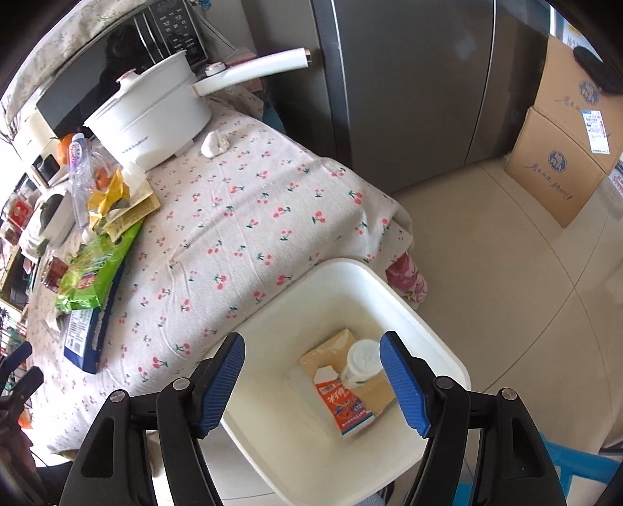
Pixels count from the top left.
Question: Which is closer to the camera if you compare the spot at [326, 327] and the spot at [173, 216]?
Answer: It looks like the spot at [173, 216] is nearer.

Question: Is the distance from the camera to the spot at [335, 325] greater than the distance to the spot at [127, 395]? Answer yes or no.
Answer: yes

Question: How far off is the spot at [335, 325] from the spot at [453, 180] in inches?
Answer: About 23.2 inches.

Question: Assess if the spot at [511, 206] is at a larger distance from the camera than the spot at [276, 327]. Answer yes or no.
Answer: yes

